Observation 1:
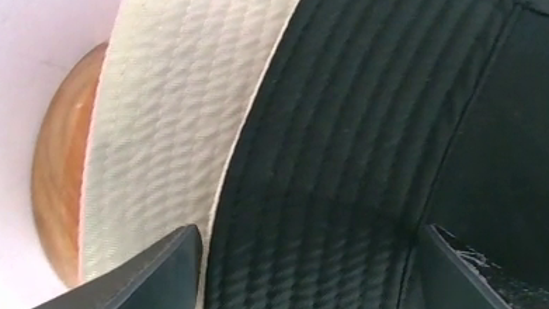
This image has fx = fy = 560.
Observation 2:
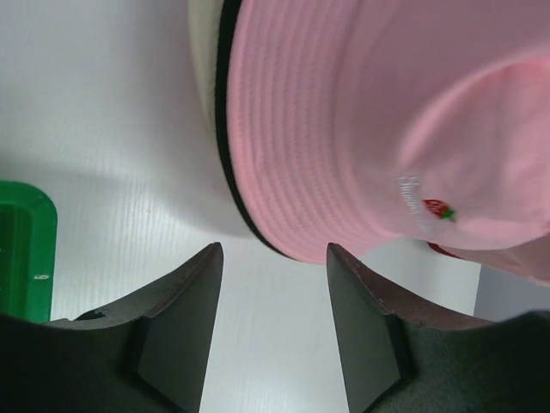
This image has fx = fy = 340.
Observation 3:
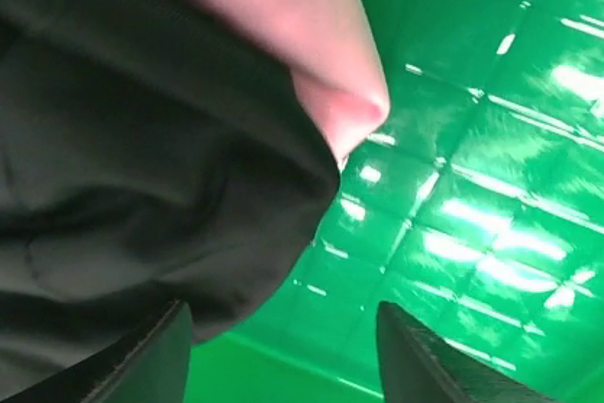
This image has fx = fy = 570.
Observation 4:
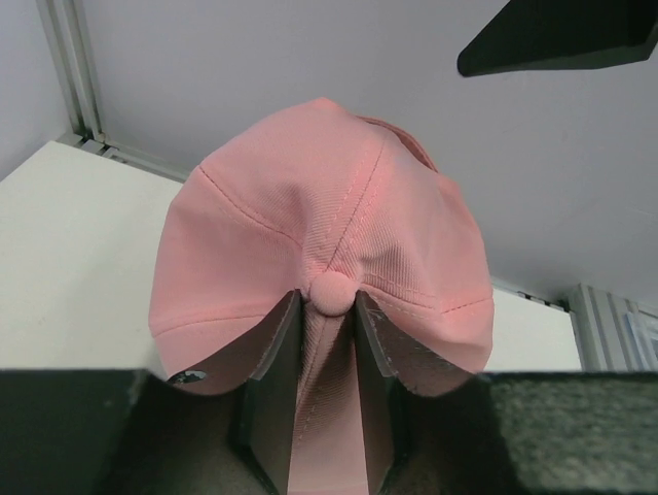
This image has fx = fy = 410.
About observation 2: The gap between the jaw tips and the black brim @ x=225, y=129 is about 0.083 m.
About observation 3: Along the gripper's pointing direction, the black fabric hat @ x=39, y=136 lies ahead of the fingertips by 0.019 m.
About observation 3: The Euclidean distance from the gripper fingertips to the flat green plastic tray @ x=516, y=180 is 0.079 m.
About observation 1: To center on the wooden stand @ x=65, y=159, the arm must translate left.
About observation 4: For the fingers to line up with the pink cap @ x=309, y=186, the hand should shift 0.007 m left.
